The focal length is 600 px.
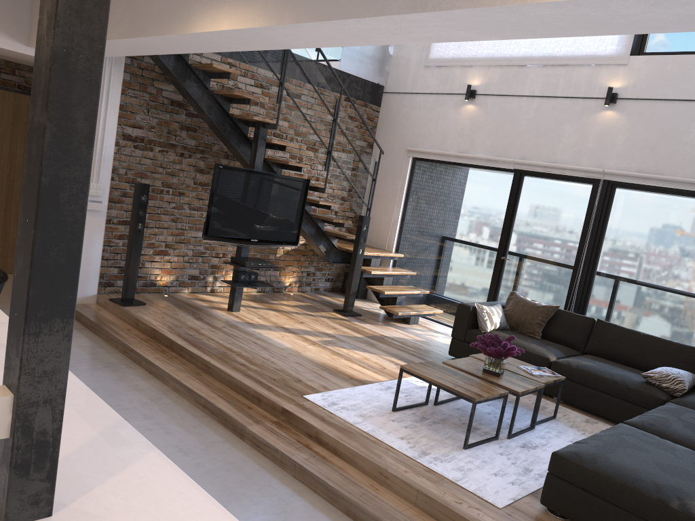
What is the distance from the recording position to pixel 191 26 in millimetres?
3368

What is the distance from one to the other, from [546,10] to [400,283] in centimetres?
630

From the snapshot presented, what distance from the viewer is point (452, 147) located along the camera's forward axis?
24.8 ft

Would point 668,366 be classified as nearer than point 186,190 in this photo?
Yes

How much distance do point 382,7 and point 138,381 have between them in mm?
3388

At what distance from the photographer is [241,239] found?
6.10 metres

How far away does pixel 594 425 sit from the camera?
480 centimetres

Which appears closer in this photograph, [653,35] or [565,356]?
[565,356]

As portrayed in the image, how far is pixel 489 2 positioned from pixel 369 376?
11.6 feet

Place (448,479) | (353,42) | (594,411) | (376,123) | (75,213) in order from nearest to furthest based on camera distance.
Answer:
(75,213), (353,42), (448,479), (594,411), (376,123)

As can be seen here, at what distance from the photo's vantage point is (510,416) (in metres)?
4.66

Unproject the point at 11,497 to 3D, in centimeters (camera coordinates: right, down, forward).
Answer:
(-72, 49, 129)

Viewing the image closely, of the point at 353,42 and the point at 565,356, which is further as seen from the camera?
the point at 565,356

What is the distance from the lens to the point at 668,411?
4.25 m

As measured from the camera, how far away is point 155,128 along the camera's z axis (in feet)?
20.3

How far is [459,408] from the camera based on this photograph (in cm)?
465

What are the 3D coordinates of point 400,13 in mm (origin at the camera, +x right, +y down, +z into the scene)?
(202, -983, 2311)

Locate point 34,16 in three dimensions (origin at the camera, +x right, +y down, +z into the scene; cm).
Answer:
(-267, -216, 514)

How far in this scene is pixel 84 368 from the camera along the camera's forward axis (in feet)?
15.3

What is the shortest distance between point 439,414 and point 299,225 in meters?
2.91

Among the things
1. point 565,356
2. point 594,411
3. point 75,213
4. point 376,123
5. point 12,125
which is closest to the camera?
point 75,213

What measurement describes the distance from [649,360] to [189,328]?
4.16 m

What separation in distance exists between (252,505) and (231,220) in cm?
333
